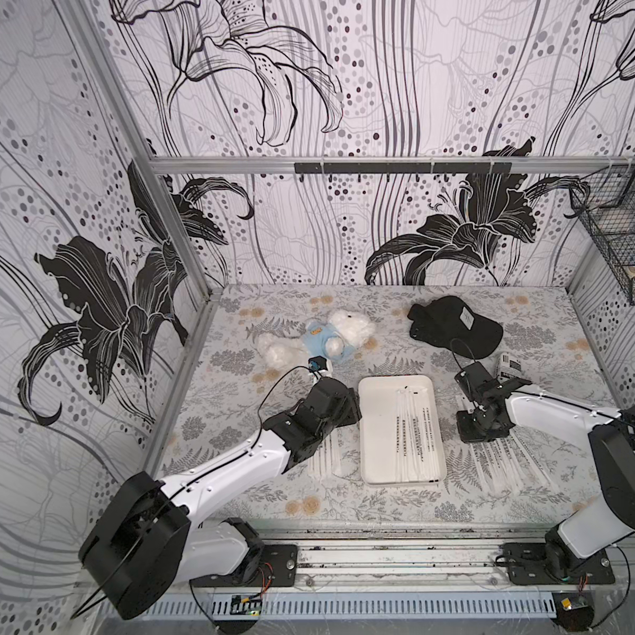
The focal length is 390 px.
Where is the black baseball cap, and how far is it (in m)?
(448, 323), 1.074 m
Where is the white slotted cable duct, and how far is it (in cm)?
(488, 607), 71.2 cm
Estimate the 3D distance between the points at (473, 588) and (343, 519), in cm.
28.1
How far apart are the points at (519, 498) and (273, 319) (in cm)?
80.3
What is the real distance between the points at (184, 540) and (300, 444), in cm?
19.2
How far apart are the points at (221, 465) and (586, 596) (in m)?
0.73
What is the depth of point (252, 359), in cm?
107.6
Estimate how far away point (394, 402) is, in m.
0.98
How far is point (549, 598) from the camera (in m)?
0.72
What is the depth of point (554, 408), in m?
0.57
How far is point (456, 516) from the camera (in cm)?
81.2
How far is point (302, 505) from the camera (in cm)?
83.4
